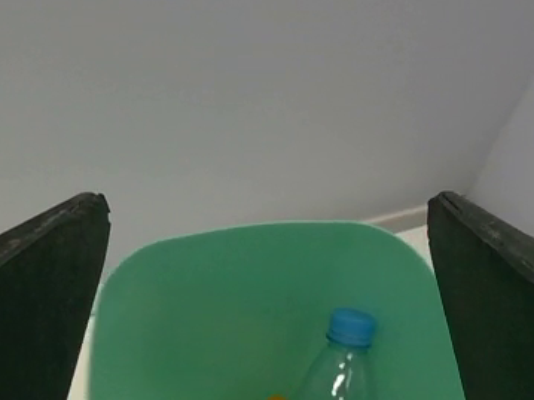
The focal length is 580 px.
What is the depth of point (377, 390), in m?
0.398
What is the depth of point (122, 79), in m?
0.456
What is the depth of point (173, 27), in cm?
44.4
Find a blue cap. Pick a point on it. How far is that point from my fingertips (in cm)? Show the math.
Where the fingertips would meet: pixel (266, 201), depth ≈ 14.9 cm
Blue cap: pixel (353, 329), depth ≈ 39.9 cm
Forward = object depth - fingertip depth = 39.9 - 14.9 = 25.0 cm
Right of the fingertips ≈ 4.9 cm
Down from the fingertips ≈ 11.5 cm
Straight-line distance = √(forward² + right² + down²) = √(25.0² + 4.9² + 11.5²) = 28.0 cm
